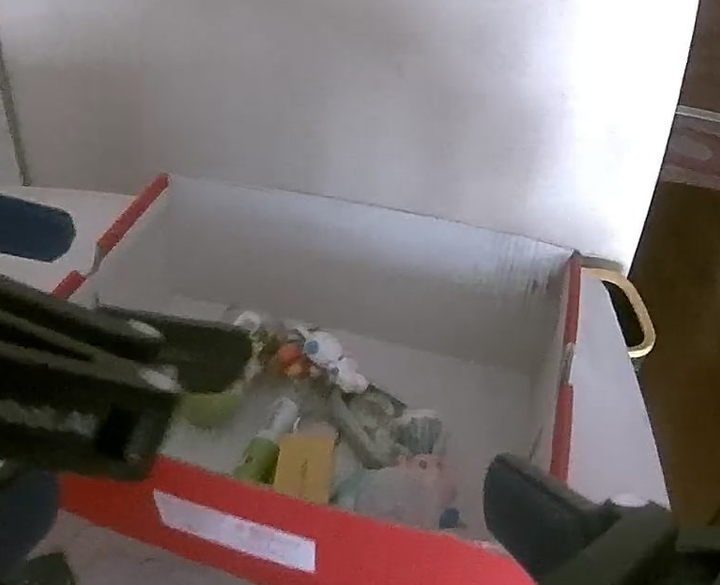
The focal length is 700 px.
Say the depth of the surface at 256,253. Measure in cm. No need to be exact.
46 centimeters
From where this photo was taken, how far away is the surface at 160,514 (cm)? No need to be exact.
31 centimeters
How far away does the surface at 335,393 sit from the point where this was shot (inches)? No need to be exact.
16 inches
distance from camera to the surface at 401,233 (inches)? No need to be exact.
17 inches
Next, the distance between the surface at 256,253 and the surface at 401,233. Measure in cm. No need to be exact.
10 centimeters
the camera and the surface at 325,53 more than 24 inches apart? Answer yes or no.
Yes
